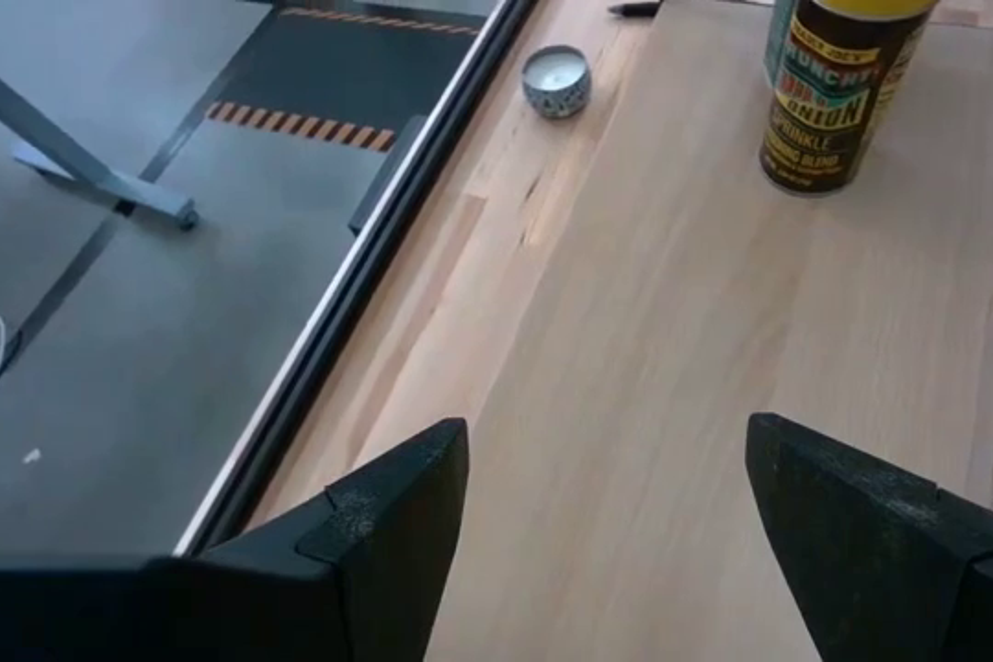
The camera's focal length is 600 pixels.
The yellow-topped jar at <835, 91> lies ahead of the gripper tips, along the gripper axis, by 6.4in.
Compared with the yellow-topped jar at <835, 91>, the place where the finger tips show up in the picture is lower.
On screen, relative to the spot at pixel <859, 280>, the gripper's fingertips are lower.
